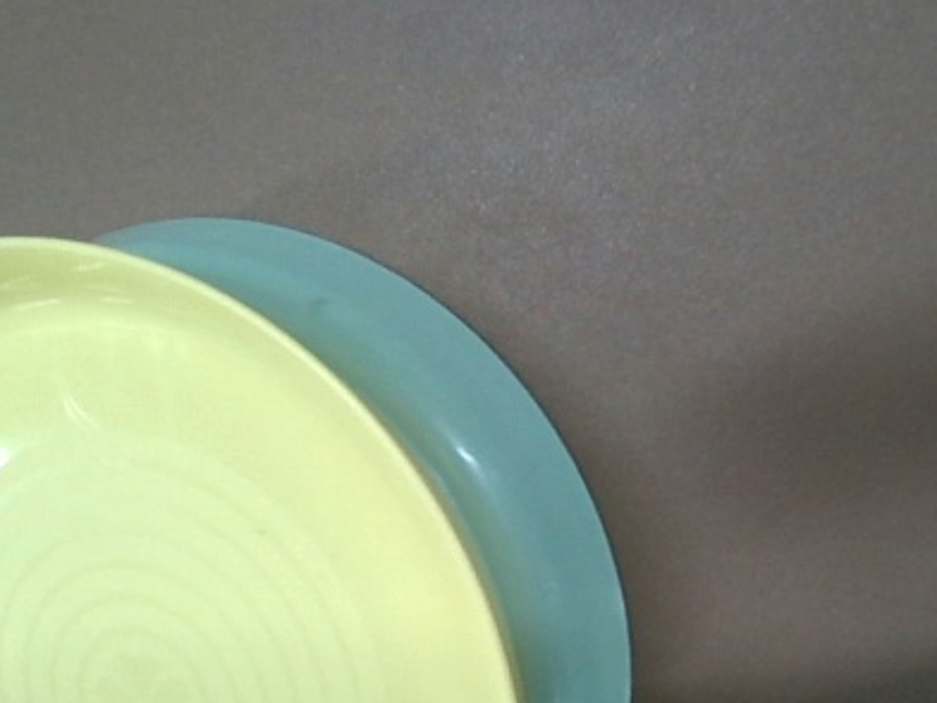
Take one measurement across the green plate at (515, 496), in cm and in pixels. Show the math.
Physical size ≈ 12.8 cm
Opposite edges: (236, 221), (629, 693)
Size in pixels = √((629 - 236)² + (693 - 221)²) = 614 px
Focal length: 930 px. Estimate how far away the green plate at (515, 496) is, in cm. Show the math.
Distance from the camera = focal length · physical size / size in pixels = 930 · 12.8 / 614 = 19.4 cm
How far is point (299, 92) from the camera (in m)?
0.187
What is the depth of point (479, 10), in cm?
17.4
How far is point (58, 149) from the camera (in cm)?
20.5
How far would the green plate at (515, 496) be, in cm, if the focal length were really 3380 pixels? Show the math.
Distance from the camera = focal length · physical size / size in pixels = 3380 · 12.8 / 614 = 70.5 cm
